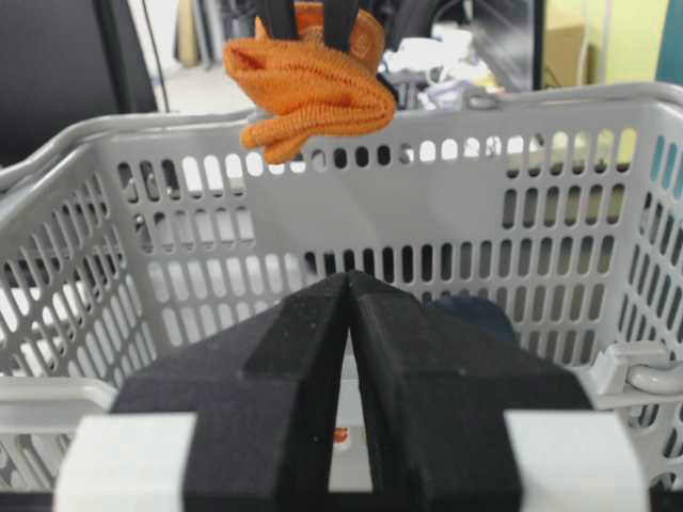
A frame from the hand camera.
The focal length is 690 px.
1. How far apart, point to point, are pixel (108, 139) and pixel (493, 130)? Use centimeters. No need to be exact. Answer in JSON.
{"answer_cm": 25}
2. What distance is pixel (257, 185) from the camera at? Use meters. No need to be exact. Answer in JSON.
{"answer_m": 0.48}
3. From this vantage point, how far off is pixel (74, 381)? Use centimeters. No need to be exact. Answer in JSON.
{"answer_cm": 22}
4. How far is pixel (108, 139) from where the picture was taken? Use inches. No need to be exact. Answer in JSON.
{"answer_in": 17}
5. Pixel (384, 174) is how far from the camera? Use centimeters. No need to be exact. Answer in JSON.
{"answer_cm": 48}
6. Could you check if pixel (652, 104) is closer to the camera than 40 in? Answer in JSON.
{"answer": true}
